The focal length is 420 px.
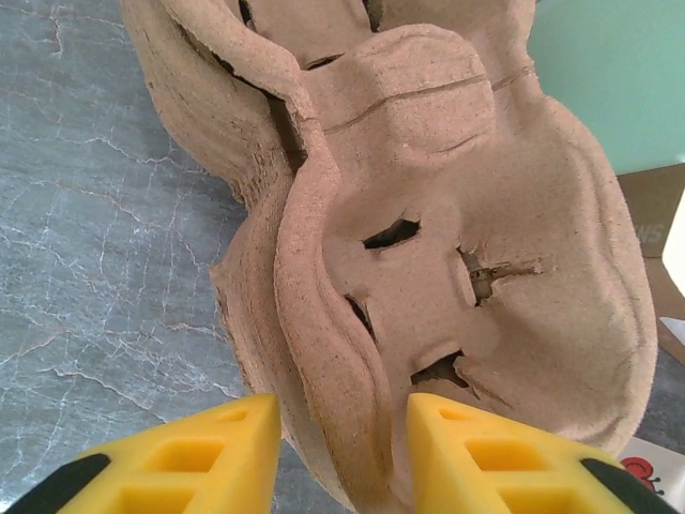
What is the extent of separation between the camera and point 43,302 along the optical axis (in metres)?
0.172

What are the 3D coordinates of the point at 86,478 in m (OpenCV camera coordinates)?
(-0.035, 0.031, 0.059)

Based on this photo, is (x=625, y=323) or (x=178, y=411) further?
(x=178, y=411)

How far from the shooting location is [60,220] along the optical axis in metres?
0.174

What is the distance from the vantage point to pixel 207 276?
19.7 cm

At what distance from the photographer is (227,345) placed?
0.658 feet

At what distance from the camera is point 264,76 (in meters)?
0.085

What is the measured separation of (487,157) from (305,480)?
0.182m

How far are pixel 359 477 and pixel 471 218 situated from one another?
0.282 ft

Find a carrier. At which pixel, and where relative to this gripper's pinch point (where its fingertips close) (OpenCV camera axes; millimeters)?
(450, 247), offset (37, -38, 50)

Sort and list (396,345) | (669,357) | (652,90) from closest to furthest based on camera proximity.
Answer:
(396,345) < (652,90) < (669,357)

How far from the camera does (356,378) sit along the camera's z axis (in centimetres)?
8.4

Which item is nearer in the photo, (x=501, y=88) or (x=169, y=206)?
(x=501, y=88)

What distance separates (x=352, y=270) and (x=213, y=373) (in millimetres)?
105

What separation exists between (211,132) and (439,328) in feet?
0.307

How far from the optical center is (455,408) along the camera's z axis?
0.081m

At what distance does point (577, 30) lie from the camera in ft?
0.598

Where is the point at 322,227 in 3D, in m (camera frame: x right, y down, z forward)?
(-0.003, -0.006, 0.085)
